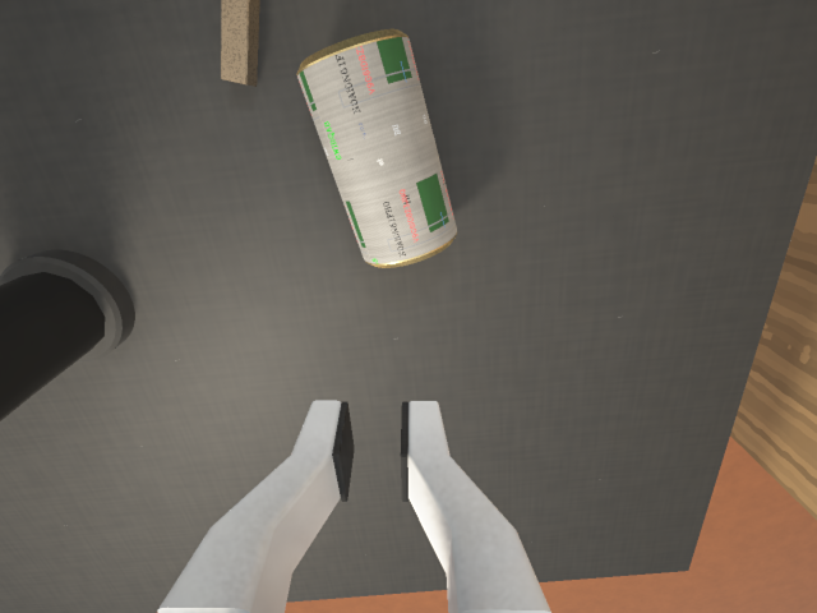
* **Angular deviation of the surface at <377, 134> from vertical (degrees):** 86 degrees
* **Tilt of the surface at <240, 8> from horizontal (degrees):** 1 degree
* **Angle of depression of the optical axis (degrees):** 65 degrees
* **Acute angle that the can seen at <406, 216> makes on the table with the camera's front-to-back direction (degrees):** 15 degrees
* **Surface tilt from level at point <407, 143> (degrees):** 31 degrees
